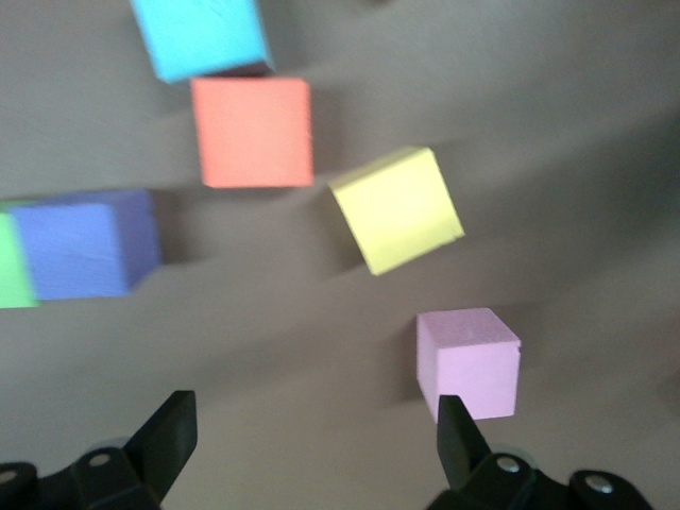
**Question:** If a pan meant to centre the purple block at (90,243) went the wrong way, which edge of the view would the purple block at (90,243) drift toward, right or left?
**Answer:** left

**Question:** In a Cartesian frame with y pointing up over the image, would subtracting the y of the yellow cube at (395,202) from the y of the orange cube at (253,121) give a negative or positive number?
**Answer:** positive

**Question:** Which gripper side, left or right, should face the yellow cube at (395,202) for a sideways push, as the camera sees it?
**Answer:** right

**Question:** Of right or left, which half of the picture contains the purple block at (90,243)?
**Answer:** left

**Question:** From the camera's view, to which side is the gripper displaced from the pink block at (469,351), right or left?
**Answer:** left

